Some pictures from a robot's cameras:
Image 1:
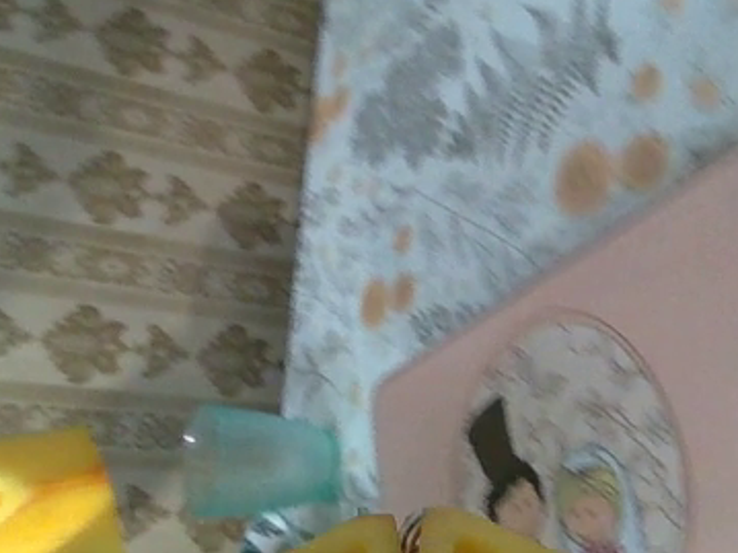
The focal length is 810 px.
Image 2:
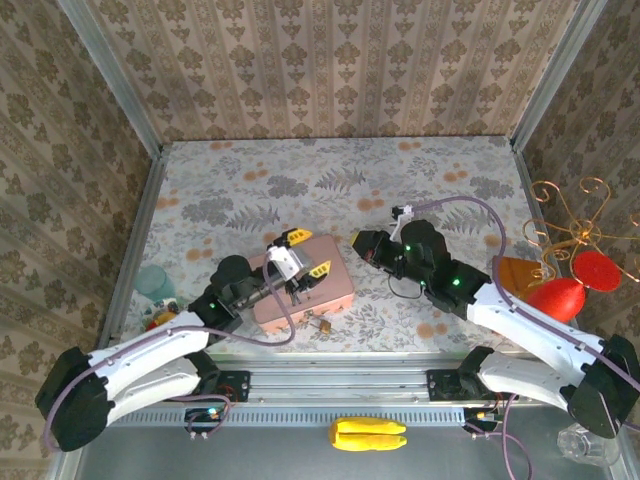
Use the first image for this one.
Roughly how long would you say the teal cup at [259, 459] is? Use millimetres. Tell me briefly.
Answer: Looks like 112 mm.
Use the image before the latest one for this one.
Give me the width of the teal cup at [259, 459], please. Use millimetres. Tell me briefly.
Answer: My estimate is 71 mm.
